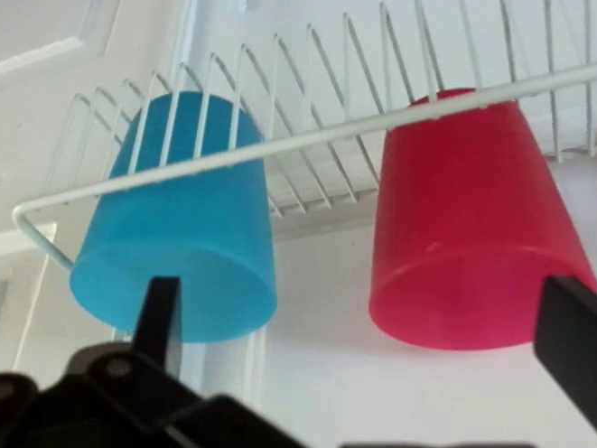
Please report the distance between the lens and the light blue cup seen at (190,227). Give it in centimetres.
roughly 22.8 cm

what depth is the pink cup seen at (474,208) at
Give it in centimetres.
roughly 23.1 cm

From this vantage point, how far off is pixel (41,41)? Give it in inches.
roughly 23.3 in

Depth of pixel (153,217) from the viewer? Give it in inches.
roughly 9.1 in

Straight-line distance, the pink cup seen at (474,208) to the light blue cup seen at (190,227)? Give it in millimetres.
roughly 97 mm

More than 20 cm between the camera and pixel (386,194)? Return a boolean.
true

